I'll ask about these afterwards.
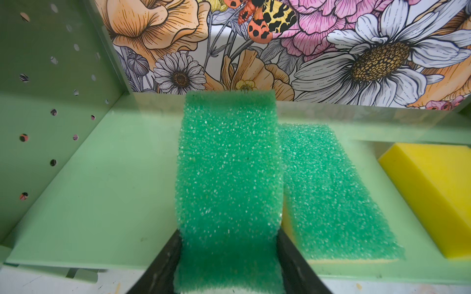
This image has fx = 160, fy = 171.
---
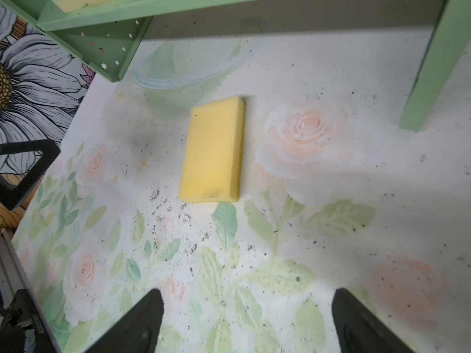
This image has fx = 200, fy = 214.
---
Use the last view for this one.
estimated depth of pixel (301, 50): 24 cm
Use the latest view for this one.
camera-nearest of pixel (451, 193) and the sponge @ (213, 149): pixel (451, 193)
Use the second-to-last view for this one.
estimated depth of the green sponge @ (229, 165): 8 cm
